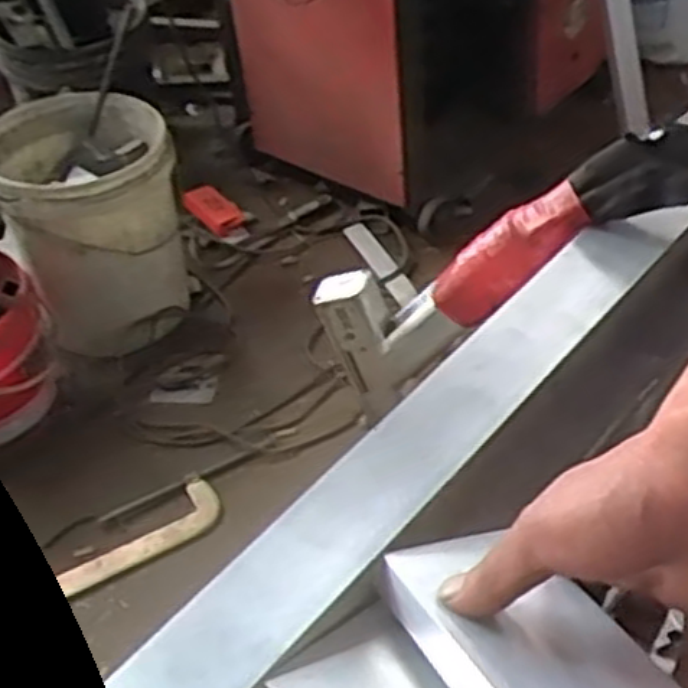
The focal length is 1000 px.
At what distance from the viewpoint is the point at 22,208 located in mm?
1602

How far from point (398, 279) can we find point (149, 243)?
19.46 inches

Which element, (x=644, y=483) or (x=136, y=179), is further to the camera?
(x=136, y=179)

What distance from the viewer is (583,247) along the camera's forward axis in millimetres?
591

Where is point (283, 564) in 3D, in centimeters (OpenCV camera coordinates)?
(-2.7, 9.8, 44.8)

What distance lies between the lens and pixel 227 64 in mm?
2400

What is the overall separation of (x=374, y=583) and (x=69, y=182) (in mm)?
1307

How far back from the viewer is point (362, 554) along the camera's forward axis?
1.476ft

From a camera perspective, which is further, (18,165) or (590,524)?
(18,165)

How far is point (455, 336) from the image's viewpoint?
0.69 meters

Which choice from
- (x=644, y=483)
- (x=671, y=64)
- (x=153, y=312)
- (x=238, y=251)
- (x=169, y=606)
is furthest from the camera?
(x=671, y=64)

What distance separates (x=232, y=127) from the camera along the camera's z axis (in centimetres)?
240.8

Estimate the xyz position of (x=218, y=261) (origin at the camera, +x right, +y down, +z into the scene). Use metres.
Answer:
(-0.256, -0.168, 2.064)

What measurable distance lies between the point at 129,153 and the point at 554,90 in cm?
111.5

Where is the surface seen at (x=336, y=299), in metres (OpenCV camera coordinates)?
(-0.005, -0.031, 0.696)

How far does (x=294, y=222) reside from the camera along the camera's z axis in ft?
7.05

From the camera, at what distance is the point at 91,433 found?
173.0 centimetres

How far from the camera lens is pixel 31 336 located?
1.56m

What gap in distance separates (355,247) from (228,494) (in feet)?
2.23

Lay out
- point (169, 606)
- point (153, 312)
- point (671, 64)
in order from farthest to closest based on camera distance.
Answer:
point (671, 64) → point (153, 312) → point (169, 606)

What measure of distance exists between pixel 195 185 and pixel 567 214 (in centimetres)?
167.9

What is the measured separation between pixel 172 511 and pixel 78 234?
0.47m

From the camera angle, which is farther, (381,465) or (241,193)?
(241,193)
